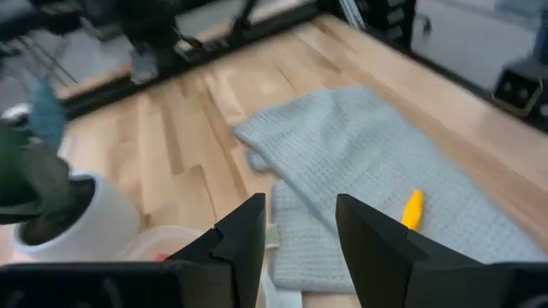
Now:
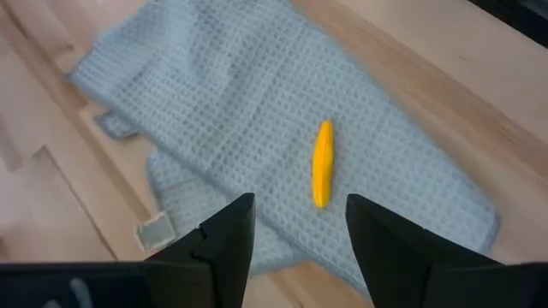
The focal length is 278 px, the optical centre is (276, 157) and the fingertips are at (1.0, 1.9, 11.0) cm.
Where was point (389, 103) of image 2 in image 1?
[473, 189]
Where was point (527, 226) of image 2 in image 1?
out of view
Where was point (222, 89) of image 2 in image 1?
[340, 154]
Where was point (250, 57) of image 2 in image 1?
[364, 140]
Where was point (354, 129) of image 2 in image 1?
[441, 201]
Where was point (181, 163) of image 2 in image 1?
[296, 193]
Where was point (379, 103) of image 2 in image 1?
[465, 188]
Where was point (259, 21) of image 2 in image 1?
[376, 120]
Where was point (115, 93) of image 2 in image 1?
[263, 142]
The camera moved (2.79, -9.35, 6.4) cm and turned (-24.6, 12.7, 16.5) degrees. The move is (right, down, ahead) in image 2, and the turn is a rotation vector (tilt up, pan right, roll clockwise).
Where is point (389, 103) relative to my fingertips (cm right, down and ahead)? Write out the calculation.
Match in image 1: (473, 189)
Lens distortion: small
Without the rotation = (473, 189) rotated by (24.6, -12.7, -16.5) degrees = (388, 23)
Parallax in y = 23 − 103 = -80 px
Pixels from centre = 23 − 157 = -134 px
Depth = (focal length × move down − pixels from centre × move ahead) ÷ parallax = (278 × (-9.35) − (-134) × 6.4) ÷ (-80) = (-2599.3 − (-857.6)) ÷ (-80) = -1741.7 ÷ (-80) = 21.8 cm
Right of the camera = (x − centre x) × depth ÷ focal length = (389 − 276) × 21.8 ÷ 278 = 8.9 cm
Down from the camera = (y − centre y) × depth ÷ focal length = (103 − 157) × 21.8 ÷ 278 = -4.2 cm
From the fingertips = (right, down, depth) − fingertips = (8.9, -4.2, 21.8) − (1.0, 1.9, 11.0) = (7.9, -6.1, 10.8) cm
Between the fingers? no
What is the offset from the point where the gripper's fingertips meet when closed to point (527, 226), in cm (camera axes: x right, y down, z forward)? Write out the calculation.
Match in image 1: out of view, so can't triangulate
Estimated depth ≈ 18.9 cm
Right of the camera ≈ 17.3 cm
Down from the camera ≈ 4.8 cm
From the fingertips = (right, down, depth) − fingertips = (17.3, 4.8, 18.9) − (1.0, 1.9, 11.0) = (16.3, 2.9, 7.9) cm
Between the fingers? no
